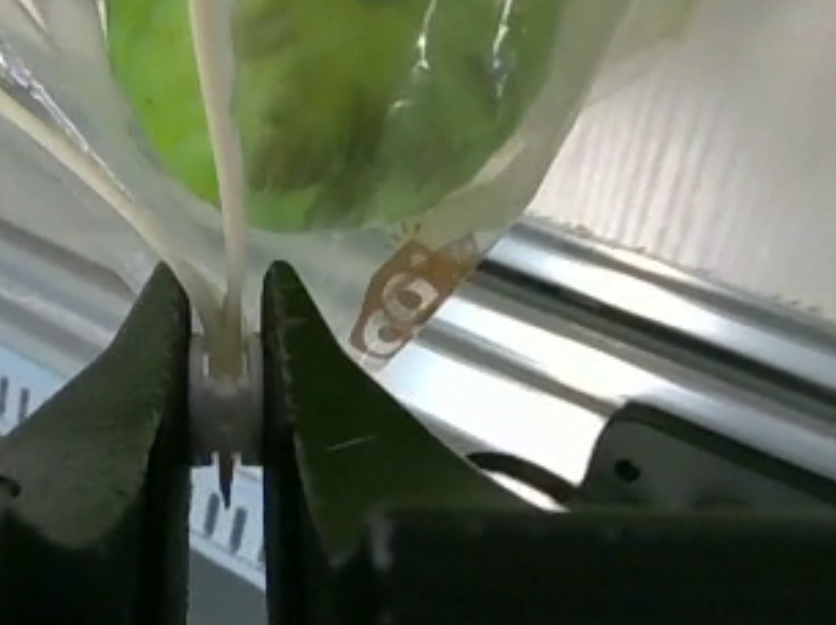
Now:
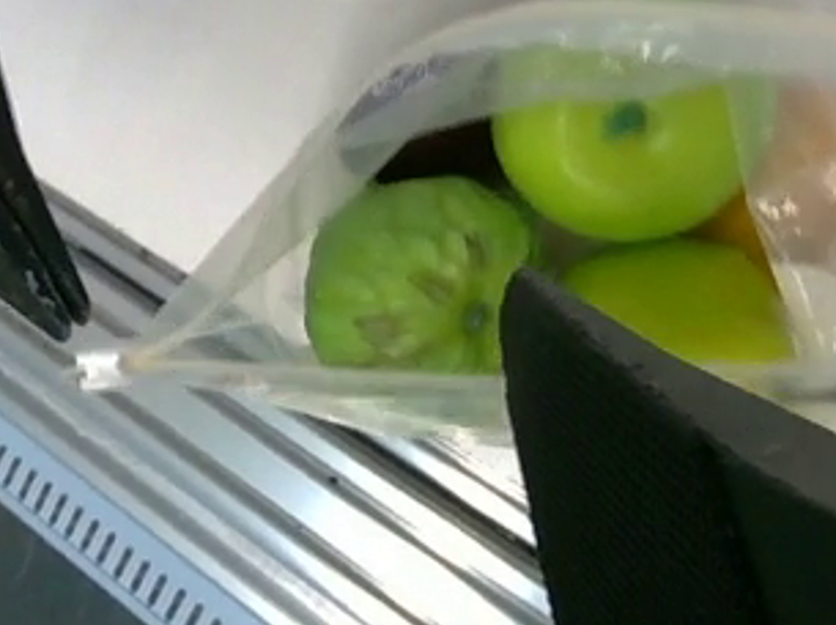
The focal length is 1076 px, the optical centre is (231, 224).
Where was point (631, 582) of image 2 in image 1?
on the gripper
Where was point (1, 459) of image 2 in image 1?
out of view
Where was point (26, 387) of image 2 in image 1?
out of view
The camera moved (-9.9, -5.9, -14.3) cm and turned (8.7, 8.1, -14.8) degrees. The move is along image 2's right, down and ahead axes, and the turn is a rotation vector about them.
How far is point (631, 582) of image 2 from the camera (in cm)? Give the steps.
In image 1: it moves with the camera, so can't triangulate
Depth by eye ≈ 9.9 cm
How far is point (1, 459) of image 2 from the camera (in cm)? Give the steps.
In image 1: out of view, so can't triangulate
Depth by eye ≈ 56.3 cm
